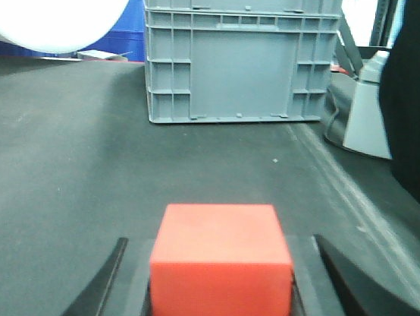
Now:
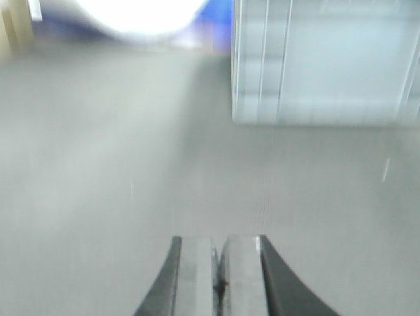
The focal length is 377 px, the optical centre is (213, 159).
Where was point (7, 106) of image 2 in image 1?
out of view
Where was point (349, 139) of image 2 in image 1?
[249, 134]
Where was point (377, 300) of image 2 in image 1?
hidden
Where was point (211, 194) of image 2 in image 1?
[135, 185]
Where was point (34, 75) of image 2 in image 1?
out of view
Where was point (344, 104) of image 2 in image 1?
[244, 105]
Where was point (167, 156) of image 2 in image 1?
[91, 157]
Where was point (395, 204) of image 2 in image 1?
[283, 180]
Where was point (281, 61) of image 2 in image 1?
[188, 70]
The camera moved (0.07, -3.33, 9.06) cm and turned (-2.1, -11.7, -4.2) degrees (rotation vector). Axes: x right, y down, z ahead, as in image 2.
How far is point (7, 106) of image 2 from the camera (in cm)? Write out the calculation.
In image 1: out of view, so can't triangulate
Depth: about 79.5 cm
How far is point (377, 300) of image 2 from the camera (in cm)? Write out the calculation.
In image 1: hidden, so can't triangulate
Depth: about 36.3 cm
